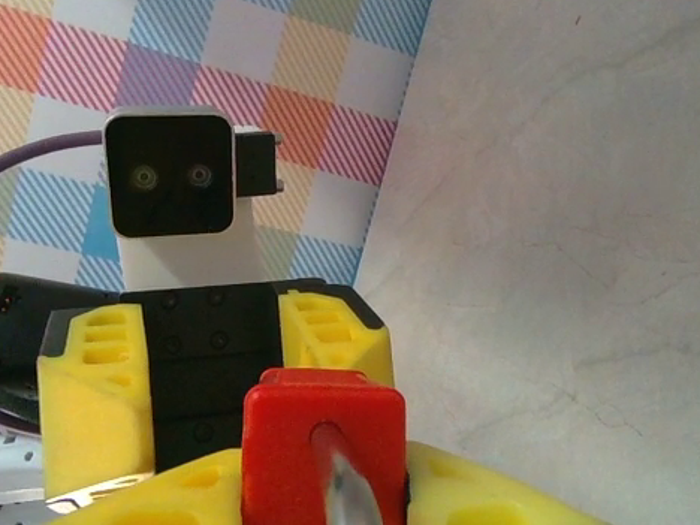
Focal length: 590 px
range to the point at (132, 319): 16.5 cm
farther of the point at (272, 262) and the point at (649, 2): the point at (272, 262)
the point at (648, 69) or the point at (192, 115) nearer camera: the point at (192, 115)
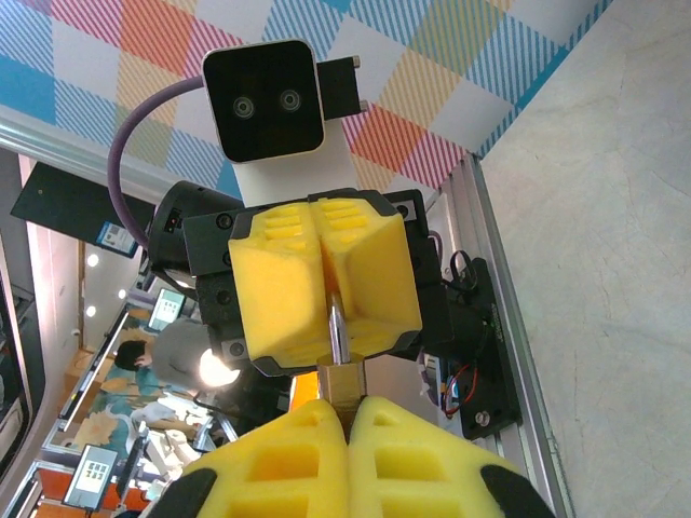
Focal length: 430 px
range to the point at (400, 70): 56.6 cm
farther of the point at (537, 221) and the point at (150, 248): the point at (537, 221)
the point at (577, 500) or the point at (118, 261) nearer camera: the point at (577, 500)
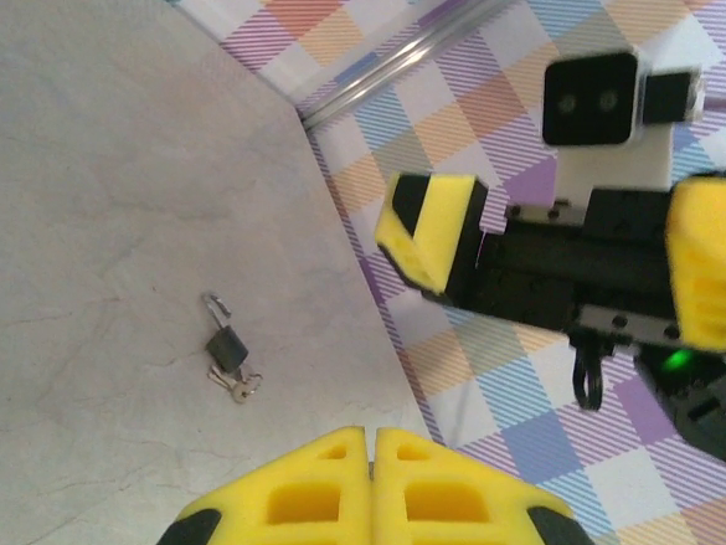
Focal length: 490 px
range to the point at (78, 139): 34.8 cm
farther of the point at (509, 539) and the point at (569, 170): the point at (569, 170)
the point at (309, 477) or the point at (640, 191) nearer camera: the point at (309, 477)
